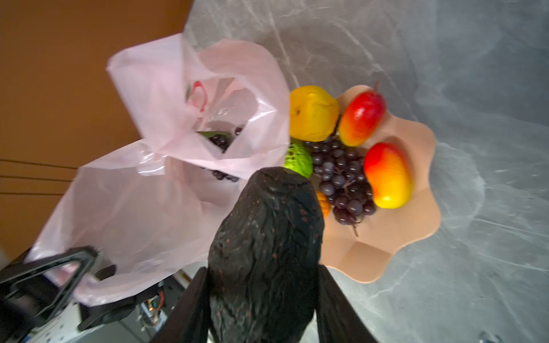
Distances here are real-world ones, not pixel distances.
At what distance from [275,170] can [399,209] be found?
0.239 m

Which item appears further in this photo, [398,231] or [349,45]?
[349,45]

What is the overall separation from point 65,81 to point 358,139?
0.663 metres

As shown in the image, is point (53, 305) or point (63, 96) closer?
point (53, 305)

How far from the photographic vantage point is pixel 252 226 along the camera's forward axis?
78 mm

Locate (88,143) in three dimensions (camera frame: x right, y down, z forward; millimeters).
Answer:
(-502, -59, 537)

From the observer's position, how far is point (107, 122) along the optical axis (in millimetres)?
558

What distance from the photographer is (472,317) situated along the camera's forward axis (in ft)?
0.776

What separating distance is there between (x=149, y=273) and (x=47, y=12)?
560 millimetres

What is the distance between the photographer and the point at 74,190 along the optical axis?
9.86 inches

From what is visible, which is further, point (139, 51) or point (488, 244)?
point (488, 244)

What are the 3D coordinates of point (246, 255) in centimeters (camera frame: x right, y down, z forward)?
(-0.8, 3.3, 7.5)

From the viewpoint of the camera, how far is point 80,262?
0.214 m

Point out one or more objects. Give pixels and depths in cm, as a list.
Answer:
- avocado (267, 237): 7.6 cm

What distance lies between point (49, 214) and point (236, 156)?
65.7cm

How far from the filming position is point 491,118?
255 millimetres

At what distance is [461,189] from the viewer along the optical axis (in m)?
0.257

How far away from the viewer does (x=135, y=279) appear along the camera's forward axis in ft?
0.850
